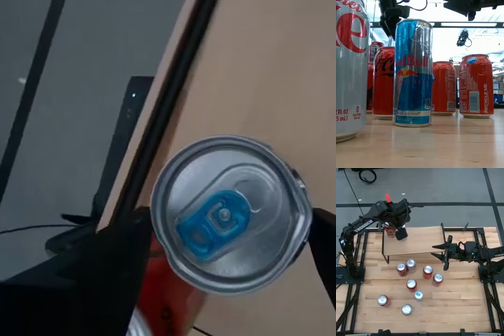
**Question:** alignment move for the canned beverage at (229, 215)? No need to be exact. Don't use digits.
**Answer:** two millimetres left; seven millimetres up

